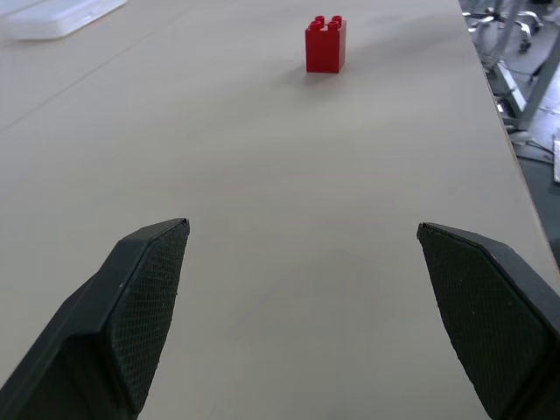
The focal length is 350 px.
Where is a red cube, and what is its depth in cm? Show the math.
Position in the image: (325, 44)
Edge pixels: (305, 44), (345, 44)
Apparent size = 345 - 305 = 40 px
True size ≈ 3.6 cm
Distance from the camera = focal length * true size / apparent size = 350 * 3.6 / 40 = 31.5 cm
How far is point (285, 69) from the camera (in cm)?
34.3
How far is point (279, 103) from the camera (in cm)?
29.2
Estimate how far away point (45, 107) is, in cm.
35.7
